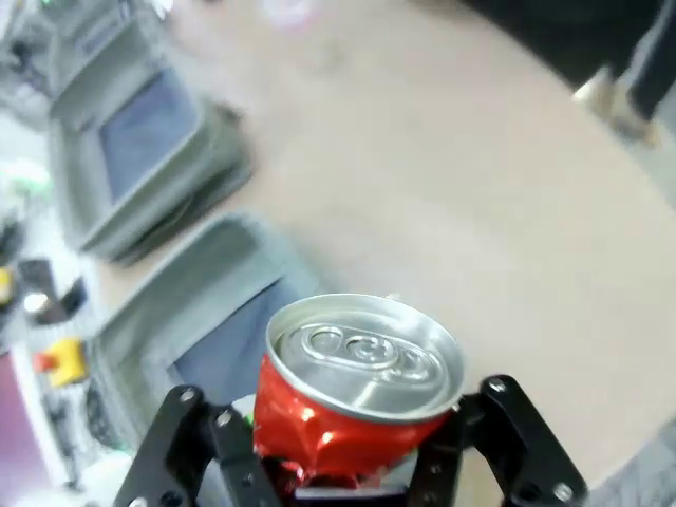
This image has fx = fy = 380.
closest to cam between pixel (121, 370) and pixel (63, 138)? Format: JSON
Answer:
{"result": "pixel (121, 370)"}
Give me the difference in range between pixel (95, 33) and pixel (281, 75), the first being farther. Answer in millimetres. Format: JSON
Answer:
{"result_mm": 169}
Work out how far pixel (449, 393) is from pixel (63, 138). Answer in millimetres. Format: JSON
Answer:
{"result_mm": 582}
